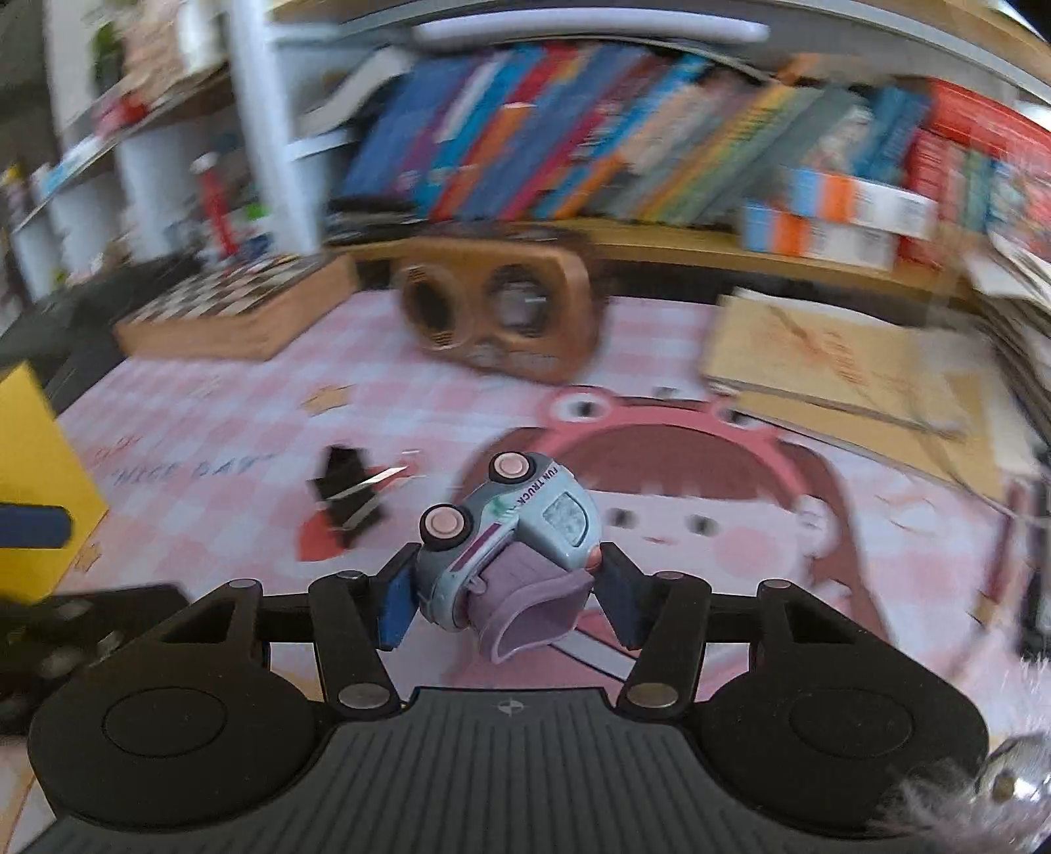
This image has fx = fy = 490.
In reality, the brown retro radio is 8.8 centimeters wide.
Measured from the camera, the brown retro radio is 27.1 centimeters away.
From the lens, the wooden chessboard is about 34.9 centimeters away.
